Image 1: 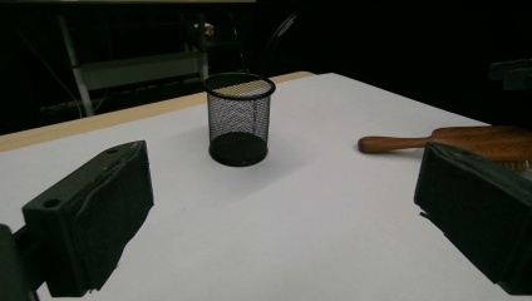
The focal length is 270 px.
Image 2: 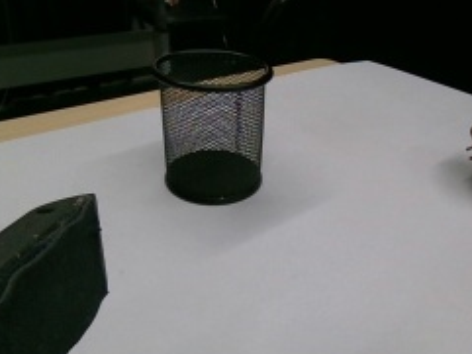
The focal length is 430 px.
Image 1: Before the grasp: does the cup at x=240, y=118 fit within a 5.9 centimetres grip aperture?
nope
